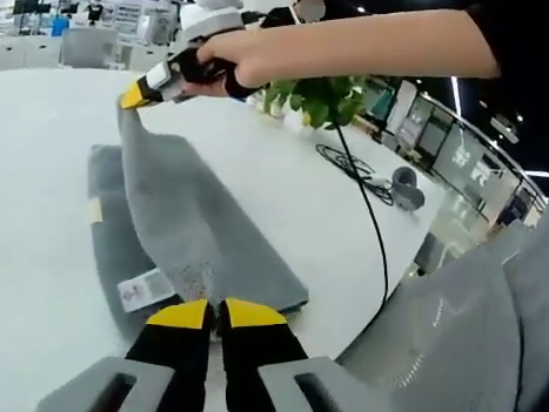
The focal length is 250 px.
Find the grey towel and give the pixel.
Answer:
(182,214)

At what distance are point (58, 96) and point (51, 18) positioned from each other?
563.5cm

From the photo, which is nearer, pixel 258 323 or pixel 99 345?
pixel 258 323

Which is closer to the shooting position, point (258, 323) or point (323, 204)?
point (258, 323)

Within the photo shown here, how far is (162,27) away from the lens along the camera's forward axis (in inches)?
98.60

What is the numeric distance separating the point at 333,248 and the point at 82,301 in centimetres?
34.0

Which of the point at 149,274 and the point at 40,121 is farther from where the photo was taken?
the point at 40,121

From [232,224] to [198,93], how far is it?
0.162 meters

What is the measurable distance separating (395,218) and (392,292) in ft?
0.996

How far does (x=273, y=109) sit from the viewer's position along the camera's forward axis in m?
0.884

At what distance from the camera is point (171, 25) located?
8.432 feet

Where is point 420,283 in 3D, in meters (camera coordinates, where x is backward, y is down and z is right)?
(-0.365, 0.135, 0.258)

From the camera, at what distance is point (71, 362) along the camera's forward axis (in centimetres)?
11.0

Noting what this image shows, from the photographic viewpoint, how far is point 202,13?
8.09 inches

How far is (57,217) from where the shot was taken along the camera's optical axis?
0.196 meters

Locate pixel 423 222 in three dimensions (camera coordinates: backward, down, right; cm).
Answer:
(-71.0, 6.1, 49.3)

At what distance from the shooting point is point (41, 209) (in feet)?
0.624

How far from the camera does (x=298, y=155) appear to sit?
2.203 ft
